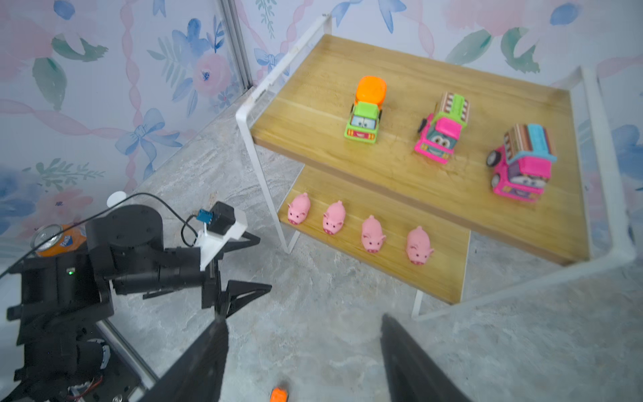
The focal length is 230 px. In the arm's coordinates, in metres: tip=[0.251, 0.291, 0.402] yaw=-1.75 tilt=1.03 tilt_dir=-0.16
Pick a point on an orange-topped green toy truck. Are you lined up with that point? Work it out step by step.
Orange-topped green toy truck: at (362, 127)
Going straight down, the gripper lands at: (307, 347)
Error right in the image ≈ 0.054 m
Error up in the image ≈ 0.153 m
Image right, in the arm's axes = (cos(yaw), sin(yaw)) = (cos(-1.75), sin(-1.75)) = (-0.178, -0.984)
Image up, in the arm's axes = (-sin(yaw), cos(yaw)) = (0.984, -0.178)
Move = error right · image right + error up · image up = 0.054 · (-0.178, -0.984) + 0.153 · (0.984, -0.178) = (0.141, -0.080) m
New position = tip + move = (0.251, 0.291) + (0.141, -0.080) = (0.392, 0.211) m
Length of the move = √(0.141² + (-0.080)²) = 0.162 m
Lined up (within 0.02 m)? 0.162 ≥ 0.02, so no
